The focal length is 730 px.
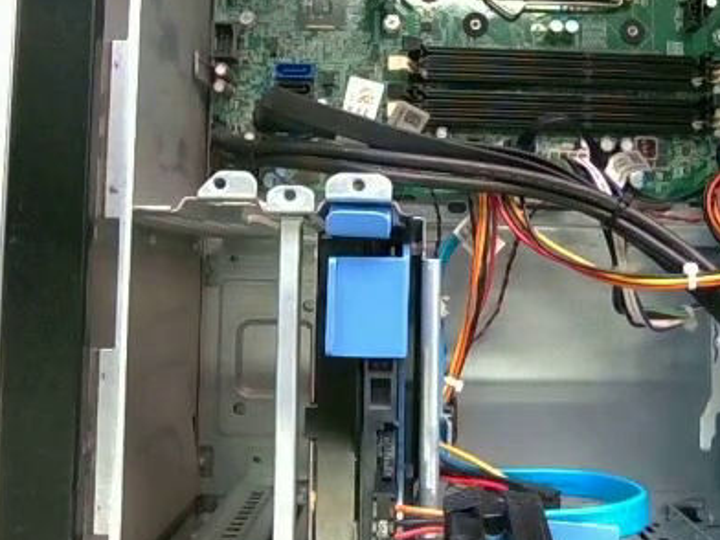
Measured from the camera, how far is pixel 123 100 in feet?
0.607

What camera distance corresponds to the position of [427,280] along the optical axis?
0.200 meters

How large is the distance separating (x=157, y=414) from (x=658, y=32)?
27.5 centimetres

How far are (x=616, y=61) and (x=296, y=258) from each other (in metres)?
0.205

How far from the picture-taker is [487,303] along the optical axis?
1.131 feet

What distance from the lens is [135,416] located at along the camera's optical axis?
25.8cm

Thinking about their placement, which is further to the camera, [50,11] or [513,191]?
[513,191]

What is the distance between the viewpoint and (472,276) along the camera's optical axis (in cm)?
27.4

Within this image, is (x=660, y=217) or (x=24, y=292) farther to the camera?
(x=660, y=217)

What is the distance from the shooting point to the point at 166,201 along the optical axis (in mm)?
268

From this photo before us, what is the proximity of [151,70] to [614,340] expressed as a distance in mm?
235

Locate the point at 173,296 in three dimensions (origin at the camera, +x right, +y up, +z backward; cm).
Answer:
(-7.5, -1.1, -30.9)

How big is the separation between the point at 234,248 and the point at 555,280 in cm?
15.3

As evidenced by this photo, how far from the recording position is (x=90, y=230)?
0.592ft

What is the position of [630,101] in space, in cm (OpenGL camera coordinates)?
(12.4, 7.7, -31.9)

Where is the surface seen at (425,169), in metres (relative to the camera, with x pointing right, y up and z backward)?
(0.024, 0.036, -0.261)

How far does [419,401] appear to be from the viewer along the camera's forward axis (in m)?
0.200

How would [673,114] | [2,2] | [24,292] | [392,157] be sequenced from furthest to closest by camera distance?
[2,2] → [673,114] → [392,157] → [24,292]

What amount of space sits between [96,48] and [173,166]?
10.2 centimetres

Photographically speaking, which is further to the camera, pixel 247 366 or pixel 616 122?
pixel 247 366

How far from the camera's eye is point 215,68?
33.4 centimetres

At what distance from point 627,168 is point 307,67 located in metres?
0.151

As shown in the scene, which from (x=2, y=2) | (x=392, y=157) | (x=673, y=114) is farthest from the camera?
(x=2, y=2)
